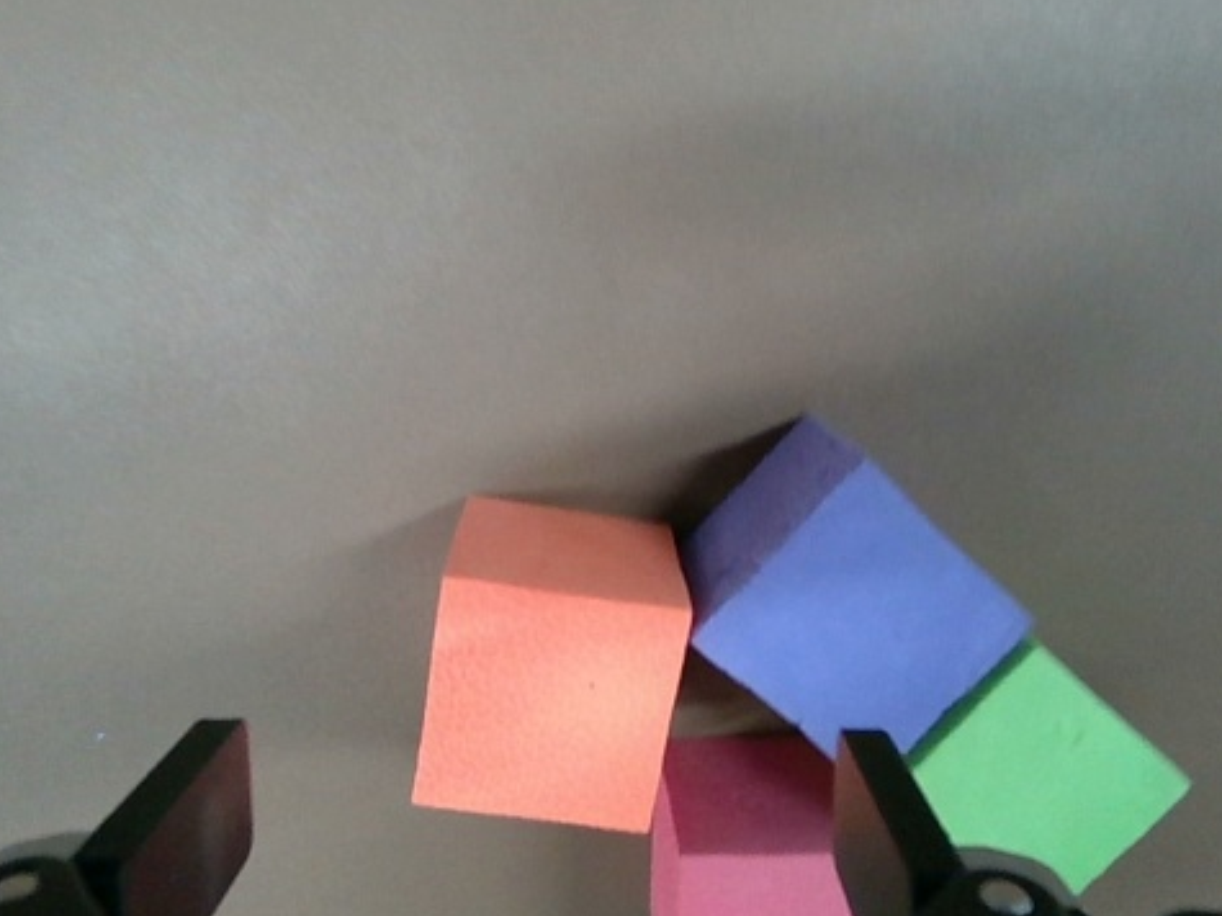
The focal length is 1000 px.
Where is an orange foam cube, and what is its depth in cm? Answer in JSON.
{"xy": [551, 662], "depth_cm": 23.4}
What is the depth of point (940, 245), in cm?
28.3
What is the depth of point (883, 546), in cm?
23.7
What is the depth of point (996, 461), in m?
0.296
